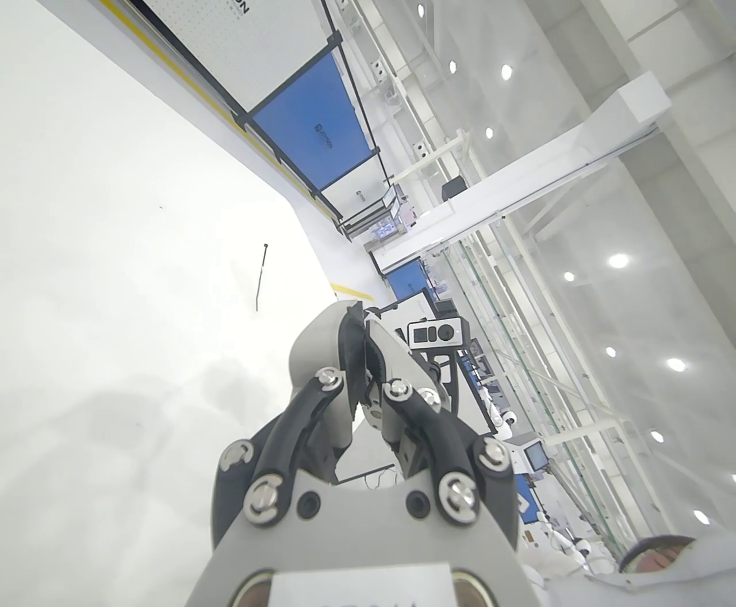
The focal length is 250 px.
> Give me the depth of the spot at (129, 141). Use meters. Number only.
0.27
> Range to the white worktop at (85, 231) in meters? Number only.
0.20
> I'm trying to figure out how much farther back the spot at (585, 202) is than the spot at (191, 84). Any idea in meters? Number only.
1.50
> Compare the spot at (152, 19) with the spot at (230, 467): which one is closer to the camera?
spot at (230, 467)
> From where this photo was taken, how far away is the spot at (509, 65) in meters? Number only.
2.96
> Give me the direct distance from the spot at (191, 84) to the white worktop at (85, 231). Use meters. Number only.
1.80
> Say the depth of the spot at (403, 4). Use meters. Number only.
3.98
